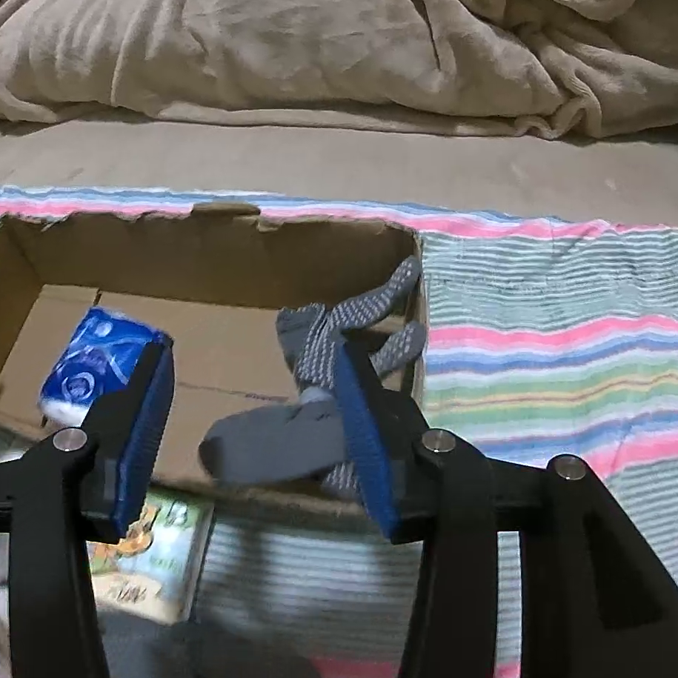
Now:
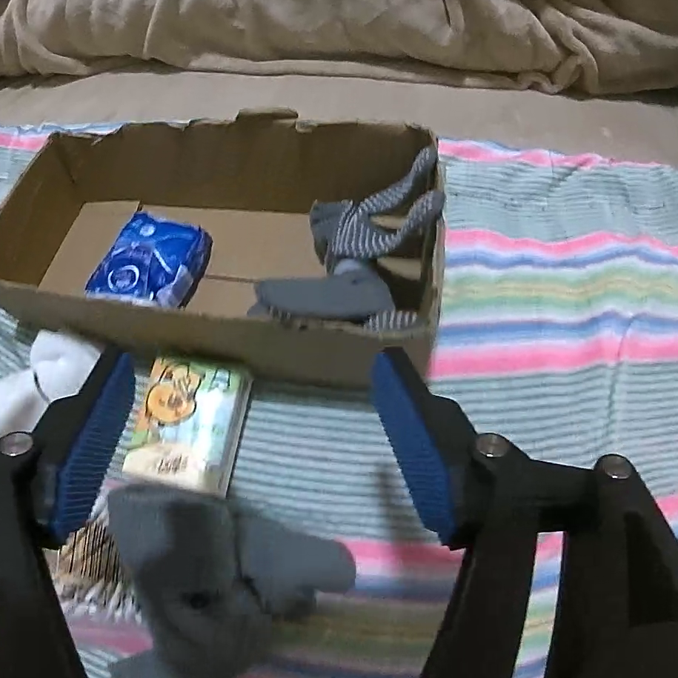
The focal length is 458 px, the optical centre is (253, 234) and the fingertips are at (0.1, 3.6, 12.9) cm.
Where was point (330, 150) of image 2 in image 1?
[299, 247]
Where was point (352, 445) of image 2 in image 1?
[317, 571]
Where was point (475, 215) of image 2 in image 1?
[466, 304]
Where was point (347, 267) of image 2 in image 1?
[315, 396]
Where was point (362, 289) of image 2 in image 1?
[330, 427]
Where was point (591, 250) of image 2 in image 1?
[592, 341]
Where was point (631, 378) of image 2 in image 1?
[628, 482]
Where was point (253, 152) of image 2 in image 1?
[214, 247]
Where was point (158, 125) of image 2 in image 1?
[108, 215]
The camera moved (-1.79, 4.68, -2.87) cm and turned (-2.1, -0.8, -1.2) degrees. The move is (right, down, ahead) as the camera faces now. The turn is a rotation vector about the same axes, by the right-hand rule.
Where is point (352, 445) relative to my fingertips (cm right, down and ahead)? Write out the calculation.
Same point in image 1: (317, 571)
Lens distortion: too large to triangulate
Estimated depth ≈ 19.4 cm
Right of the camera ≈ 4.6 cm
Down from the camera ≈ 9.9 cm
Offset = (right, down, depth) − fingertips = (4.6, 9.9, 19.4) − (0.1, 3.6, 12.9) = (4.5, 6.3, 6.5) cm
Between the fingers? no
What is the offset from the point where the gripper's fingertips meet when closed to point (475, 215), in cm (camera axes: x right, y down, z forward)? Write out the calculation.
Same point in image 1: (466, 304)
Lens distortion: too large to triangulate
Estimated depth ≈ 26.6 cm
Right of the camera ≈ 14.1 cm
Down from the camera ≈ -1.2 cm
Offset = (right, down, depth) − fingertips = (14.1, -1.2, 26.6) − (0.1, 3.6, 12.9) = (14.0, -4.8, 13.7) cm
Between the fingers? no
